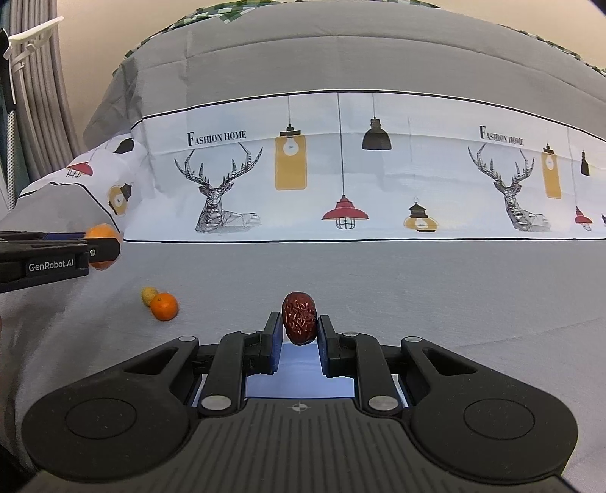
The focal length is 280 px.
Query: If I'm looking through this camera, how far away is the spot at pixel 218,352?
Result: About 8.3 cm
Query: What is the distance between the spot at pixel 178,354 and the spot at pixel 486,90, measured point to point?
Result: About 68.3 cm
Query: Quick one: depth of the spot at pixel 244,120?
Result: About 51.9 cm
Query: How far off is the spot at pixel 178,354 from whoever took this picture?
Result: About 8.0 cm
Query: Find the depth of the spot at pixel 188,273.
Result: About 41.3 cm
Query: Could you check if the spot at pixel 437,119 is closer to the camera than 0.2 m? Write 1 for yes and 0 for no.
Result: 0
